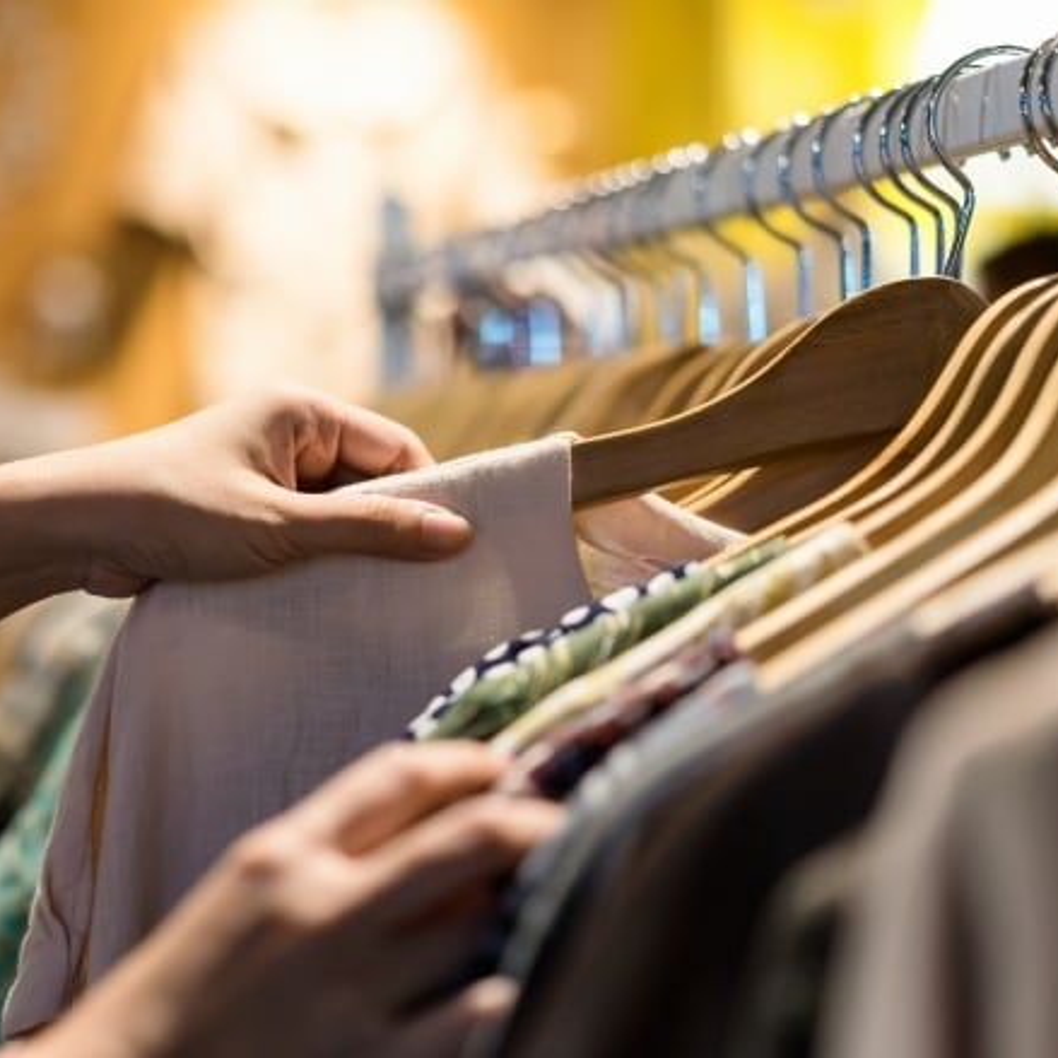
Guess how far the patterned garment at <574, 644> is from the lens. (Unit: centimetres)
About 127.5 cm.
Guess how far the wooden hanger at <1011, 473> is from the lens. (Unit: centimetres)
About 129.0 cm.
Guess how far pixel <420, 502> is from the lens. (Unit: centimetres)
About 138.9 cm.
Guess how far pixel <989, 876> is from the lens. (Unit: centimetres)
About 99.3 cm.
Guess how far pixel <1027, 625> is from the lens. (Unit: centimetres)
About 107.4 cm.
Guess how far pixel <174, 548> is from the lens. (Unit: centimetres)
About 138.7 cm.
